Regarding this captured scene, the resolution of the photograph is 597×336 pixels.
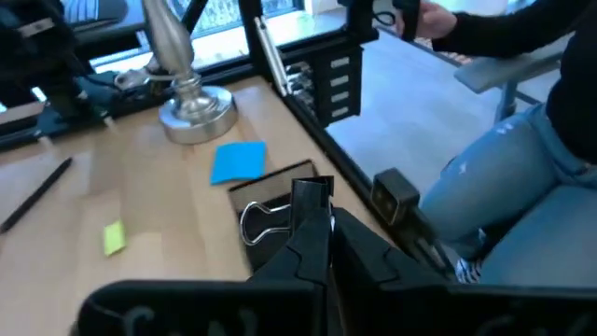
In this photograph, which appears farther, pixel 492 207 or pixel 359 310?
pixel 492 207

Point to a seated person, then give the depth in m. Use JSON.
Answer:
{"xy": [522, 187], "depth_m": 0.497}

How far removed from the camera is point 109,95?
585 millimetres

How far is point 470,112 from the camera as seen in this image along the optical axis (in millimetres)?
1593

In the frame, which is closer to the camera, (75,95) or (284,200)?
(284,200)

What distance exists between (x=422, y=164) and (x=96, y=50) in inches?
49.16

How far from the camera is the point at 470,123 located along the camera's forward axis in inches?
59.72

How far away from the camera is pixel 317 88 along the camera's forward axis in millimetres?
683

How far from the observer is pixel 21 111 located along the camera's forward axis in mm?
609

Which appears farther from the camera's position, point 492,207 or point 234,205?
point 492,207

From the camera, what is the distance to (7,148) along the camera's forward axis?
53.2 cm

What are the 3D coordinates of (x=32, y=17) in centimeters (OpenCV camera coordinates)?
(-31.0, -17.7, 34.5)

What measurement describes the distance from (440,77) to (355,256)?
6.973 feet

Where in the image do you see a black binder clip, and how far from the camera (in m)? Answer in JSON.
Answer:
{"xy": [312, 194], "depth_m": 0.119}

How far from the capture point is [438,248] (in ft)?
0.949

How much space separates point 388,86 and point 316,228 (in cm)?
195.2

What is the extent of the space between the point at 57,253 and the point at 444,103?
178.4 cm

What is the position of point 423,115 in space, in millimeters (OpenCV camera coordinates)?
(656, -299, 1621)

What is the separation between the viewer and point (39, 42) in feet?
1.179
